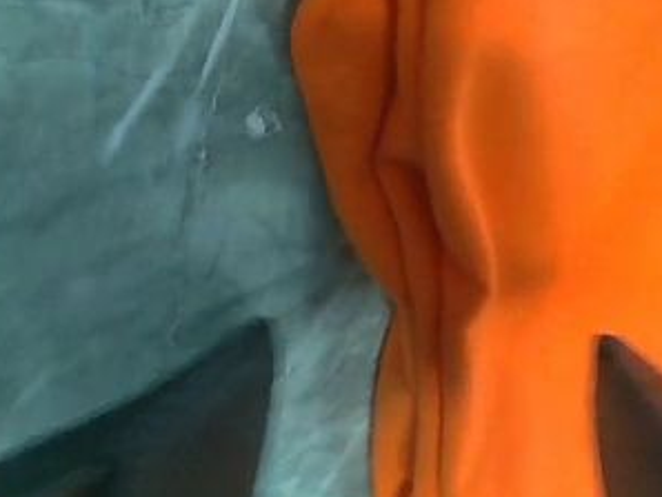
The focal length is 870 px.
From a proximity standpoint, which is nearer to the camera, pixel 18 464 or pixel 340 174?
pixel 18 464

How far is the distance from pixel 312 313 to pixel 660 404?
0.246 feet

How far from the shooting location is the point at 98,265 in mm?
135

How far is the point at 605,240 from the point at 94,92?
0.318 feet

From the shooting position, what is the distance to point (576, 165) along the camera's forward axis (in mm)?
148

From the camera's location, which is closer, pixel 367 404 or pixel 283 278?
pixel 283 278

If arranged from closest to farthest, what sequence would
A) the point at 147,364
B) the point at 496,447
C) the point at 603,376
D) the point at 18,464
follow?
the point at 18,464, the point at 603,376, the point at 147,364, the point at 496,447

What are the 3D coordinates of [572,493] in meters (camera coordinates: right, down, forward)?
(0.054, 0.055, 0.188)

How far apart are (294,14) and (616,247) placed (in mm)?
80

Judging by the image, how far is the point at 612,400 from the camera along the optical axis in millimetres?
119

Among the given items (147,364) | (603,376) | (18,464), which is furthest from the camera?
(147,364)

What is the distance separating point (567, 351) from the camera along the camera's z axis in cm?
17.1

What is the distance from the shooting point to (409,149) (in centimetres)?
13.6

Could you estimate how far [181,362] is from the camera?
0.153m

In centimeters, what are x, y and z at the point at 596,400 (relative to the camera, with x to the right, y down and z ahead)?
(4.2, 2.4, 13.4)

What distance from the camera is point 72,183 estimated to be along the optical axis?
127 millimetres

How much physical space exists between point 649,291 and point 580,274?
0.024 m

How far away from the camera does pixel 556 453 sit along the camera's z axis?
18.0cm

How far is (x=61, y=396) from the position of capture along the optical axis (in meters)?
0.144

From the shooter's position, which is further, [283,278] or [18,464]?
[283,278]

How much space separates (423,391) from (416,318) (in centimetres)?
1.7

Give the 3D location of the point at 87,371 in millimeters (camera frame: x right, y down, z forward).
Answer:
(-38, 19, 144)

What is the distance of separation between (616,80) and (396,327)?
63 millimetres
